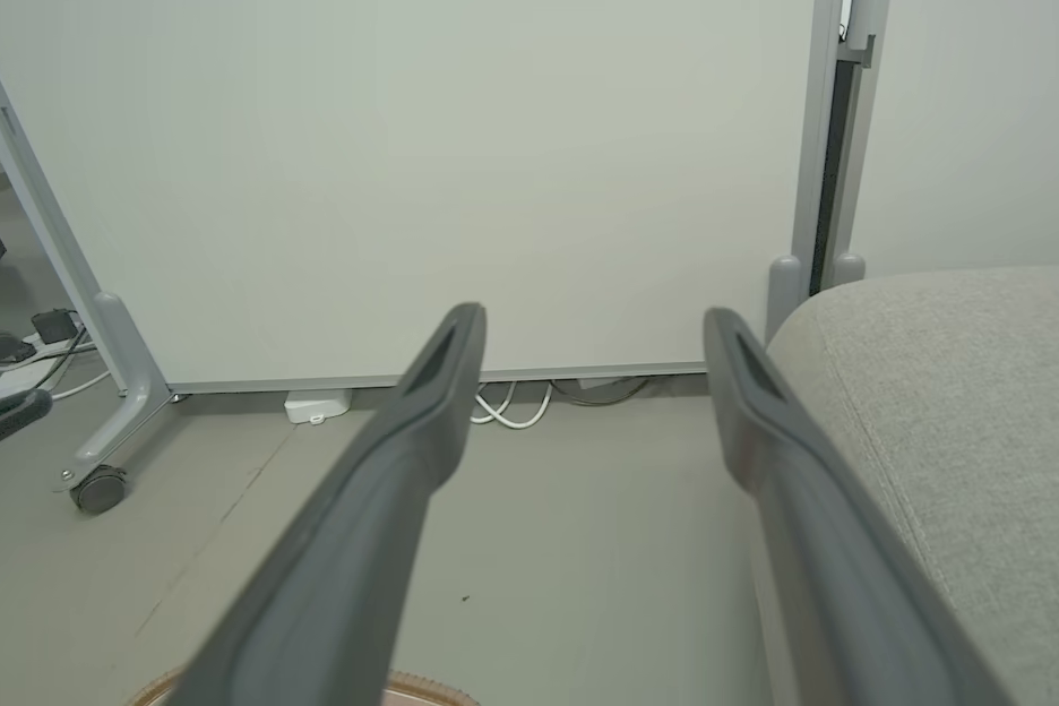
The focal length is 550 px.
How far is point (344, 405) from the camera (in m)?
0.877
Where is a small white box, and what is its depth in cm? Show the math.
Pixel: (311, 404)
Edges: (285, 408), (350, 406)
Apparent size = √((350 − 285)² + (408 − 406)²) = 65 px
Physical size ≈ 9.6 cm
Depth = focal length × physical size ÷ apparent size = 550 × 9.6 ÷ 65 = 81.2 cm
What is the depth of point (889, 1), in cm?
56.1
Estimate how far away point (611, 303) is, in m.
0.752
